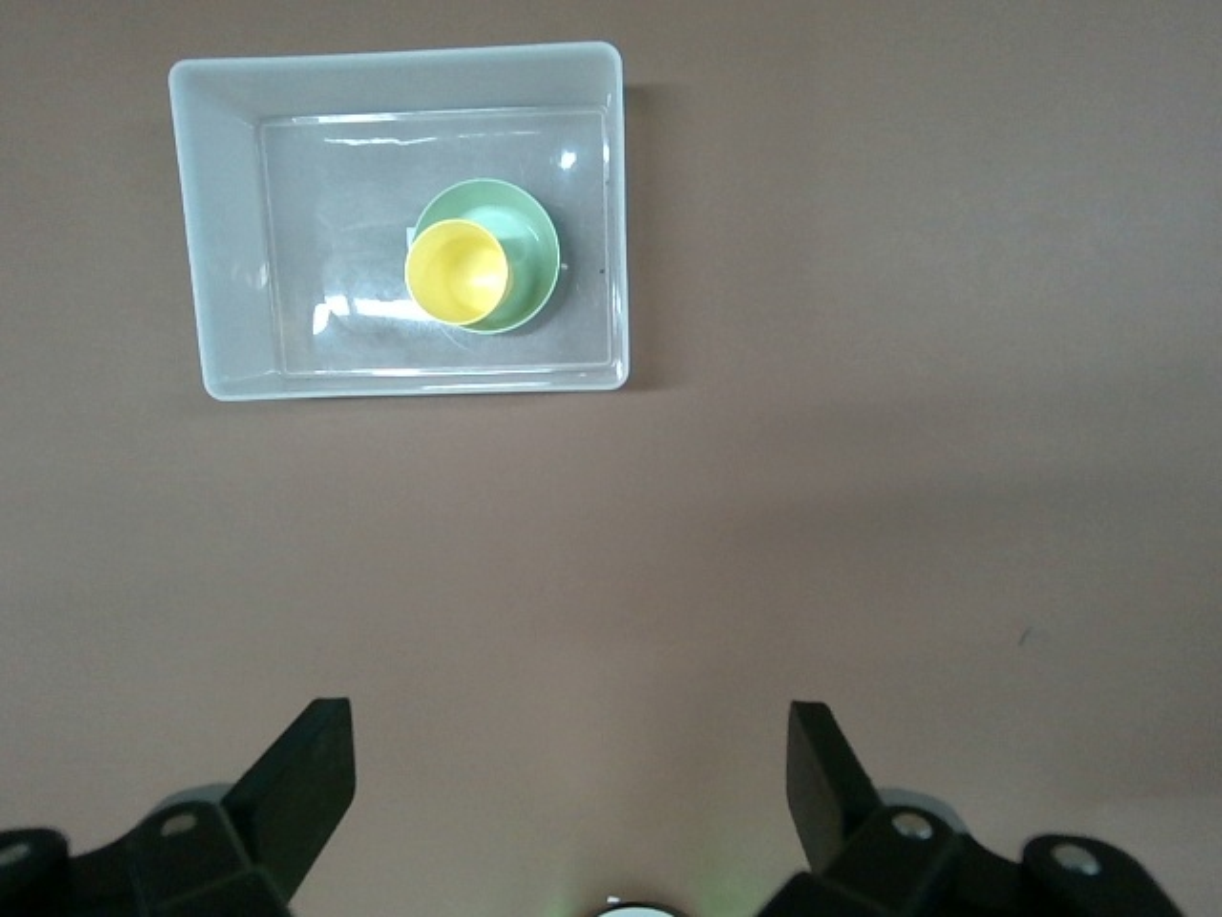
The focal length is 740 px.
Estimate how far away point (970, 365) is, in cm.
63.5
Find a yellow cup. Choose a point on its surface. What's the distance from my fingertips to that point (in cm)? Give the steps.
Where the fingertips would meet: at (570, 746), depth ≈ 16.4 cm
Yellow cup: at (455, 272), depth ≈ 56.8 cm
Forward = object depth - fingertip depth = 56.8 - 16.4 = 40.4 cm
Right of the fingertips ≈ -11.4 cm
Down from the fingertips ≈ -21.2 cm
Distance = √(forward² + right² + down²) = √(40.4² + (-11.4)² + (-21.2)²) = 47.0 cm
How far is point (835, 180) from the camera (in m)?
0.613
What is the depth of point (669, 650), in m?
0.683
